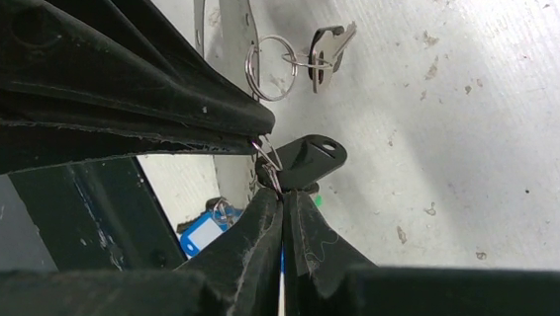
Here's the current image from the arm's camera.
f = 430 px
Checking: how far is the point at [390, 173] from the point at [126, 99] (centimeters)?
Straight line: 17.5 centimeters.
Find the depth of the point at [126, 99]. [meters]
Around 0.106 meters.
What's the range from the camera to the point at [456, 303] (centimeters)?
That's 3.2 centimeters.
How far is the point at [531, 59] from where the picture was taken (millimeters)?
About 205 millimeters.
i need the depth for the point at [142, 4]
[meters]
The depth is 0.138 meters.
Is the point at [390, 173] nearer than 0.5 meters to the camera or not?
yes
